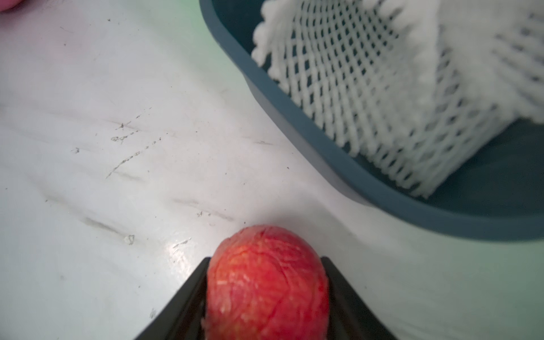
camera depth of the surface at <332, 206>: 4.6 inches
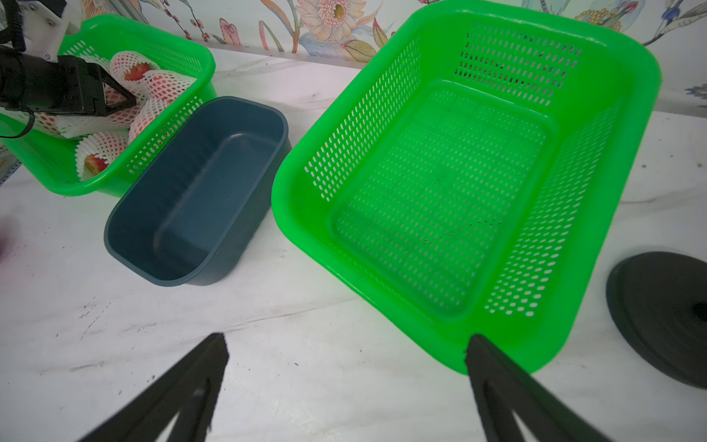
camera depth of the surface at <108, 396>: 11.2 inches
